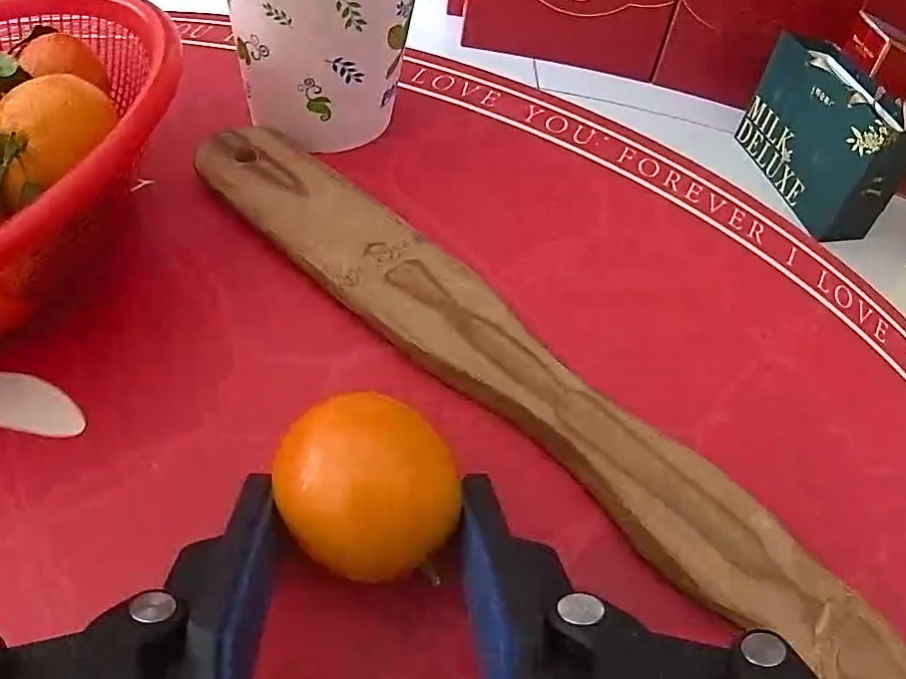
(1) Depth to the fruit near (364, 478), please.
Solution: 4 in
